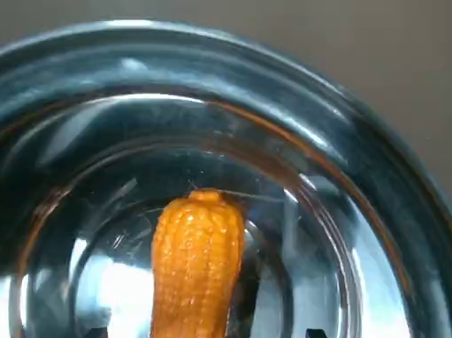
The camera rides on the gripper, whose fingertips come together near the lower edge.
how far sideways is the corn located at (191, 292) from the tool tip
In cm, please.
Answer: 1.0 cm left
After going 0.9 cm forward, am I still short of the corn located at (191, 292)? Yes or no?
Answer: yes
